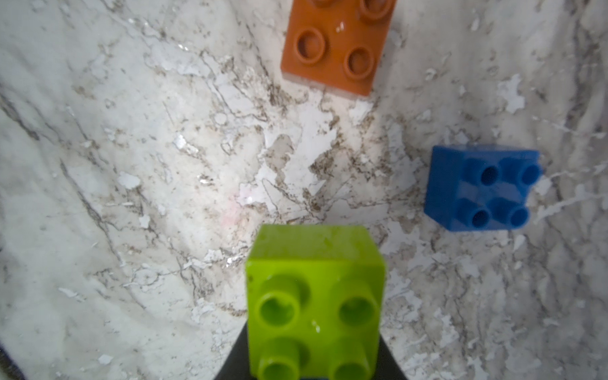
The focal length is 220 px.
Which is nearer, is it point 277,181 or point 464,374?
point 277,181

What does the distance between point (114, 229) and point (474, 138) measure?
172mm

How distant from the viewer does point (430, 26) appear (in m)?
0.09

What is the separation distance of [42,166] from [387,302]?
0.18 metres

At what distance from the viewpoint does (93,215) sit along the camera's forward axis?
10.3 cm

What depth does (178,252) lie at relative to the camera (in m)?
0.11

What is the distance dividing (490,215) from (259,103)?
10.1 cm

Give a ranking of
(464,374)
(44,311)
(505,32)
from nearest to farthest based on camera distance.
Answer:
(505,32)
(44,311)
(464,374)

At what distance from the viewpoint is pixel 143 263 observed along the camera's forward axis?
0.11m

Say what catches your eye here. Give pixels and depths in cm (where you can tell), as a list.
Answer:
- blue brick (481, 187)
- orange brick (338, 40): 7.2 cm
- lime green brick (315, 294)

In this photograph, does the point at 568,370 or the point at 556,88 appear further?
the point at 568,370

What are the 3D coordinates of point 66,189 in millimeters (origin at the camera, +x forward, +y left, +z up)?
(99, 105, 0)

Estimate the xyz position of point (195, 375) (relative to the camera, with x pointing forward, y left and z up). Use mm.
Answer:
(133, 64, -102)

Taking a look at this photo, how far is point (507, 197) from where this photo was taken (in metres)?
0.09

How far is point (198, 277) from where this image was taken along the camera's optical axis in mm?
115

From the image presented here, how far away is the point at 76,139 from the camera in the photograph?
0.09 meters

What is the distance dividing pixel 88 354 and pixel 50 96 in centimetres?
12.6

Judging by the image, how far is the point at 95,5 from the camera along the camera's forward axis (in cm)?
8.1
